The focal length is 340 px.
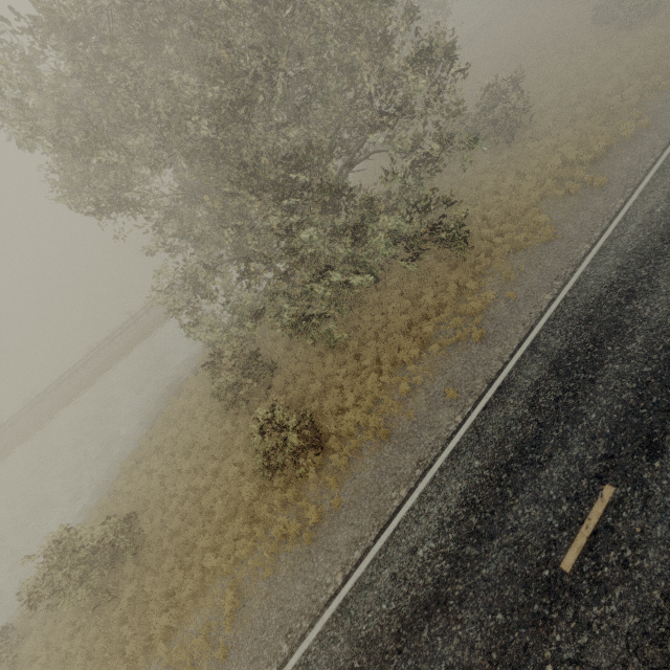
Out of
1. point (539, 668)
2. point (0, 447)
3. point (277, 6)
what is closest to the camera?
point (539, 668)

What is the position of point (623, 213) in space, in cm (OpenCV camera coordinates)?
(1146, -485, 1331)

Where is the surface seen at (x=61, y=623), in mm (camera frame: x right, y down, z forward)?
(-10477, 11037, 12820)

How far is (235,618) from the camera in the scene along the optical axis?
1017 cm

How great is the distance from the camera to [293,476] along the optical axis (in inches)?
499

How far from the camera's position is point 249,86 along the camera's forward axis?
915 centimetres

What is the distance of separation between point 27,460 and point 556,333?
34.9m

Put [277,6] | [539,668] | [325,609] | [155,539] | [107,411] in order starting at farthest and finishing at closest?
[107,411], [155,539], [325,609], [277,6], [539,668]

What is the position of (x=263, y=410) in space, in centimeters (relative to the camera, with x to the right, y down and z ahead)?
(-261, 276, 1217)

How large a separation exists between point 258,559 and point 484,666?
673cm

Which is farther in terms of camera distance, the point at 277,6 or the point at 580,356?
the point at 580,356

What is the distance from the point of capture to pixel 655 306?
1017 cm

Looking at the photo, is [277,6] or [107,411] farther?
[107,411]

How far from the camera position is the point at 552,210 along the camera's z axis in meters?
15.6

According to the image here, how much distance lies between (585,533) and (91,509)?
837 inches

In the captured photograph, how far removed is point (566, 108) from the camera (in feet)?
69.8

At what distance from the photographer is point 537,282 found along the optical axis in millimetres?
13242

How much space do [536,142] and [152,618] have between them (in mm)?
28876

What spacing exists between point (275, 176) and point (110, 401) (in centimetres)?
2312

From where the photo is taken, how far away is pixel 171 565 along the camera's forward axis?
12.3 metres

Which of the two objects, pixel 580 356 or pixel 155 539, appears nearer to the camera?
pixel 580 356

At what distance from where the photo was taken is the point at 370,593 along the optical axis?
28.9ft
